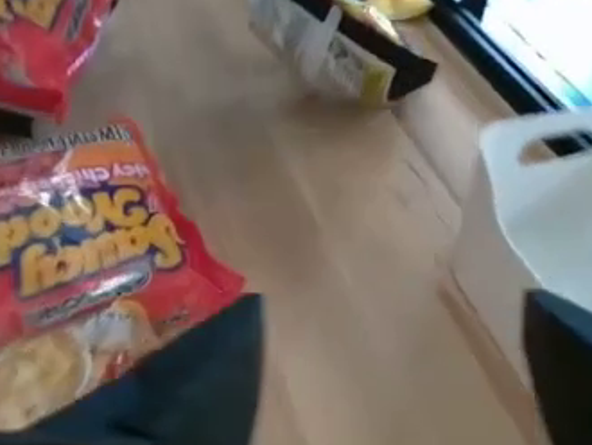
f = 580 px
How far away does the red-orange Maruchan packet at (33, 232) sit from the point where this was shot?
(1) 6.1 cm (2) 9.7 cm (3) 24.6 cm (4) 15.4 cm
(3) 24.6 cm
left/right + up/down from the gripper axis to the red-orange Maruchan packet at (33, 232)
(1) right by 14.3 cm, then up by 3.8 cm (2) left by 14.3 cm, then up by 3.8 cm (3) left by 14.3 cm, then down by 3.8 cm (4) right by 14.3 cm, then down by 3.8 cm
(3) left by 14.3 cm, then down by 3.8 cm
